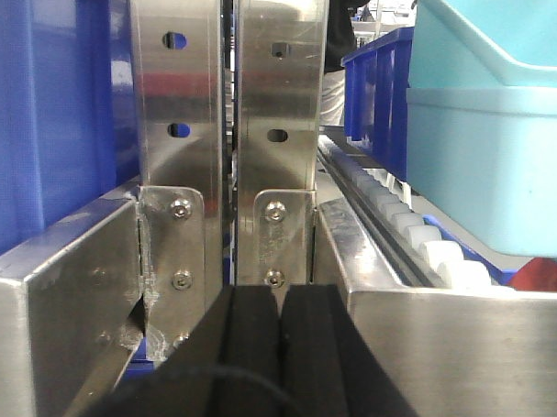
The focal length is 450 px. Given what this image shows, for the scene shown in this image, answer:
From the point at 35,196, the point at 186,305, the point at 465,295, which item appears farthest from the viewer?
the point at 186,305

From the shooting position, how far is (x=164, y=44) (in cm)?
23.5

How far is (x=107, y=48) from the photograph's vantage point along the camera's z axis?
307mm

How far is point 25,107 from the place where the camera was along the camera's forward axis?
0.205m

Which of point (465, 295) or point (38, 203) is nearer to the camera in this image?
point (465, 295)

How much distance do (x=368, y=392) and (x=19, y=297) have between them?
0.135 meters

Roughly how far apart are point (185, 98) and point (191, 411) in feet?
0.672

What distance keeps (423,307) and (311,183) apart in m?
0.132

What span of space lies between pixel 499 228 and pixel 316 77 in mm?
146

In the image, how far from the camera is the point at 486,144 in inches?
11.43

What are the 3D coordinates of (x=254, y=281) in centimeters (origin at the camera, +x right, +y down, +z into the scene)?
(-1.5, 4.6, 29.2)

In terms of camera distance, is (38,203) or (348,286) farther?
(38,203)

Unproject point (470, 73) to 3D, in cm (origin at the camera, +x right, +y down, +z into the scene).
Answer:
(13.0, -9.2, 30.9)

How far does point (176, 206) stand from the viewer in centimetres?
27.3

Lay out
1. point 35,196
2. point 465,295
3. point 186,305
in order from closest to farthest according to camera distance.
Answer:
1. point 465,295
2. point 35,196
3. point 186,305

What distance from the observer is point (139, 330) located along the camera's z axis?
0.310m

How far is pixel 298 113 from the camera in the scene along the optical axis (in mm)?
262

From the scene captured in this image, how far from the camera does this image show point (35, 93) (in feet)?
0.682

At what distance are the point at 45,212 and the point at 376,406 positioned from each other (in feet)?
0.666

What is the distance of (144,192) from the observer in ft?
0.887

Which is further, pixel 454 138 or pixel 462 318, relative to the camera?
pixel 454 138

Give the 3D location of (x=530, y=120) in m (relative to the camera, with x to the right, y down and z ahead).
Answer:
(0.139, -0.049, 0.254)

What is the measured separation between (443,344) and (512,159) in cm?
15.2
